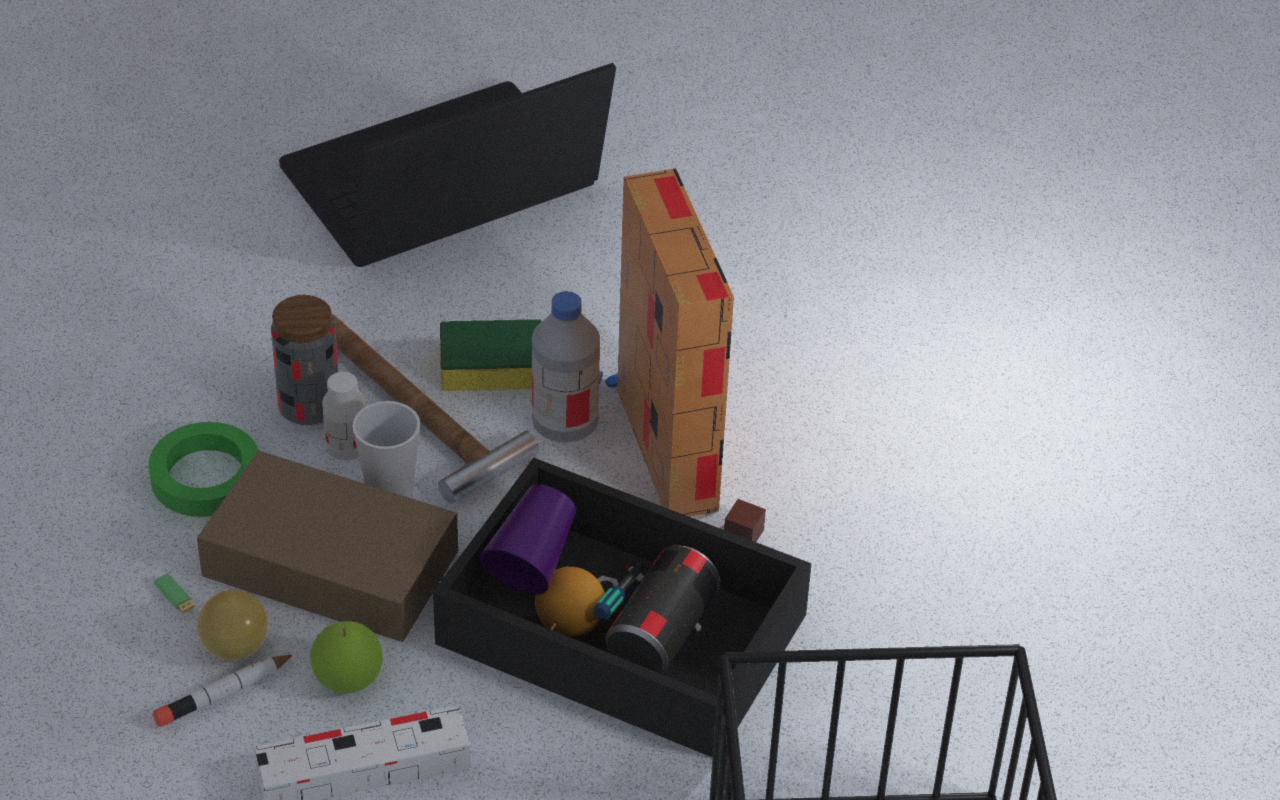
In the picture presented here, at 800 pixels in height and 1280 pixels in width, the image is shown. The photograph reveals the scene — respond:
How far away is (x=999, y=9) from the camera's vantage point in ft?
10.934

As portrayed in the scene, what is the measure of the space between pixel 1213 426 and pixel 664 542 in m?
0.617

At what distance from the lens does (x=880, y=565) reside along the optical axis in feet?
8.742

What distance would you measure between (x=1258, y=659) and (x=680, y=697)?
57.6 centimetres

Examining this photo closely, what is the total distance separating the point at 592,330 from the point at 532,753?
0.458 m

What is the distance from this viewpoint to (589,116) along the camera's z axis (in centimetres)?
296.0

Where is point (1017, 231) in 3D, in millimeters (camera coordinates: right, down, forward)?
(425, -190, 3033)

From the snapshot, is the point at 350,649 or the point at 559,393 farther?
the point at 559,393

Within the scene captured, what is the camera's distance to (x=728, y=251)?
2995 mm

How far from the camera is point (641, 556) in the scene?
2.657 metres

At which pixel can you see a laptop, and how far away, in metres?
(455, 164), 2.900 metres

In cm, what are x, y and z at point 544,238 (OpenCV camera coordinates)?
(-10.6, -18.0, 300.2)

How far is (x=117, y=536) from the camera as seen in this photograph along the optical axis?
8.742 feet

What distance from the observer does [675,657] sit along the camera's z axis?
8.428ft

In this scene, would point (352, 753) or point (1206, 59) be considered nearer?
point (352, 753)

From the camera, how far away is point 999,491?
8.995 feet

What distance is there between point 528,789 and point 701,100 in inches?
40.68

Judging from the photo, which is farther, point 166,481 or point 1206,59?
point 1206,59

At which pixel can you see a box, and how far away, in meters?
(329, 545), 2.587 meters
